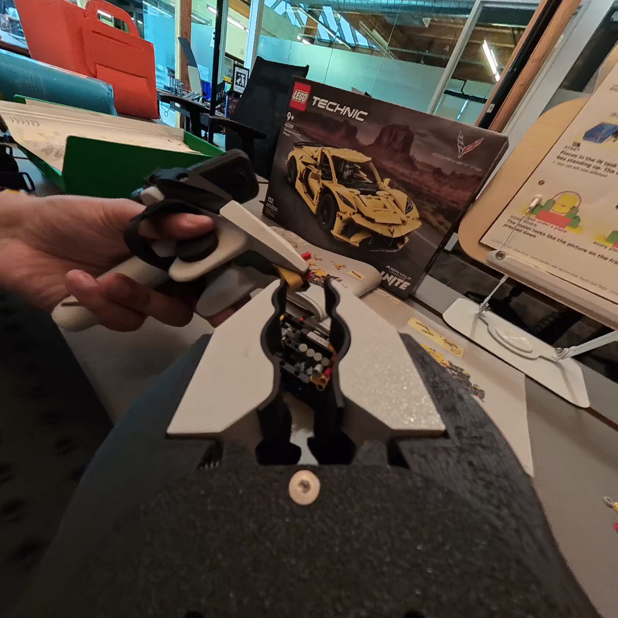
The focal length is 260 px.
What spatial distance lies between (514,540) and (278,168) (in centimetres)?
61.4

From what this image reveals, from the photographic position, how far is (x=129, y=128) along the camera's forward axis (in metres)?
0.525

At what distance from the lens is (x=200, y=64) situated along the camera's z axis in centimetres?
421.2

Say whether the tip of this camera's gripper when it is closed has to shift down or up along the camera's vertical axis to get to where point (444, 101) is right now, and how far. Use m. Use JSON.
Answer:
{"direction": "up", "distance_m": 2.808}

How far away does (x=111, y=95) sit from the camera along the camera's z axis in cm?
76.4

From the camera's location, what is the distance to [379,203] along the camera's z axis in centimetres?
44.7

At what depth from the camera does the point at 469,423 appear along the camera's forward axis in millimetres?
65

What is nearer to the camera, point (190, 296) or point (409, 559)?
point (409, 559)

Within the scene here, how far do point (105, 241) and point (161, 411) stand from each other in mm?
155

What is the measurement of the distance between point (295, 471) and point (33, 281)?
8.23 inches

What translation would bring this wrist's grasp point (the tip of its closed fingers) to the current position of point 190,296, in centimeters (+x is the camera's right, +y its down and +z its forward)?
(-8.7, 0.6, 4.1)

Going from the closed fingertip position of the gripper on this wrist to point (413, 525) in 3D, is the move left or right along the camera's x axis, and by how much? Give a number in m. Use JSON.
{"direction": "right", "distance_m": 0.019}

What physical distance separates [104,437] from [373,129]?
1.671ft

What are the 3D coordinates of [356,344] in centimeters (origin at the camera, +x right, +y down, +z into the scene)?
(1.6, 1.2, 8.9)

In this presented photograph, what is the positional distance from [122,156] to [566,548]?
65.1 centimetres

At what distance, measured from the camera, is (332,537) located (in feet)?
0.142

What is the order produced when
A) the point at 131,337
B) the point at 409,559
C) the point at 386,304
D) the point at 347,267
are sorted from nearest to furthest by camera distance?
the point at 409,559, the point at 131,337, the point at 386,304, the point at 347,267

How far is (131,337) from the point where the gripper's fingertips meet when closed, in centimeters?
19.0

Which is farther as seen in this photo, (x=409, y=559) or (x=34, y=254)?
(x=34, y=254)

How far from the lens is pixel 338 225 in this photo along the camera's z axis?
505mm

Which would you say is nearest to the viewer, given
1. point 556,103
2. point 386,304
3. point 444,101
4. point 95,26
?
point 386,304

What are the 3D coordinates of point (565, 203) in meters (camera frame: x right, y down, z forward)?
(0.338, -0.139, 0.342)

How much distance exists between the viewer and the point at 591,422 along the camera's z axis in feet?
1.127

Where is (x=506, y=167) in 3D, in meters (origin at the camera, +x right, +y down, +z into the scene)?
(0.289, -0.208, 0.380)

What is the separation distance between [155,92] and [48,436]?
147.4 centimetres

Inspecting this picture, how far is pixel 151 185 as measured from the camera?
0.192 metres

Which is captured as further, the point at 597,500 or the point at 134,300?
the point at 597,500
